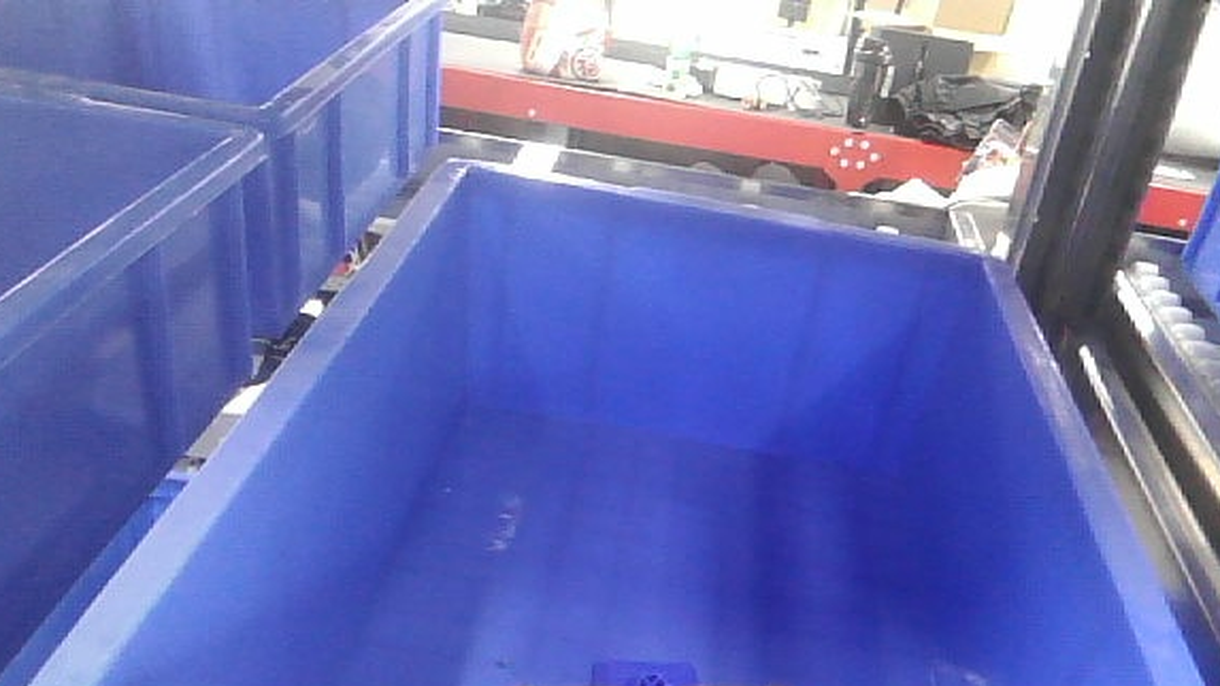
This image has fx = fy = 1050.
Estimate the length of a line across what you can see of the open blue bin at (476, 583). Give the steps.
Actual span ≈ 36.6 cm
Edges: (108, 587), (1159, 576)
Apparent span = sqrt((1159 - 108)^2 + (587 - 576)^2) = 1051 px
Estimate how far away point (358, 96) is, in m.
0.830
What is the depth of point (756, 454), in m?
0.733
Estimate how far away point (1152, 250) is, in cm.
114.7
